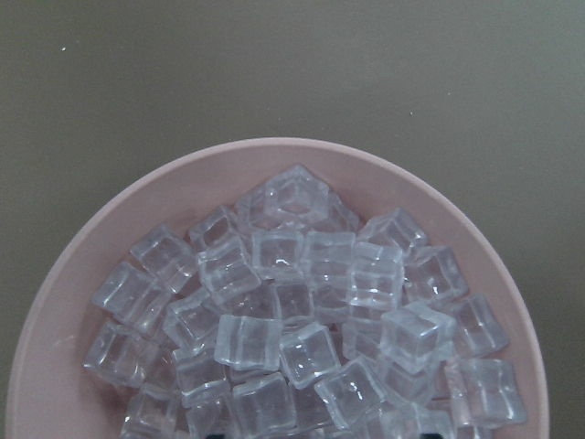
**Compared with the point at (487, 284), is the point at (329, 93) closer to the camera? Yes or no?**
No

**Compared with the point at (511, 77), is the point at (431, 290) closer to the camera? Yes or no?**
Yes

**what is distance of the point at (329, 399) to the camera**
193mm

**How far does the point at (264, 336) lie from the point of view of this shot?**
195mm

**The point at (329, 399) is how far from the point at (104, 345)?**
105mm

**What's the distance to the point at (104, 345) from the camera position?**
193mm

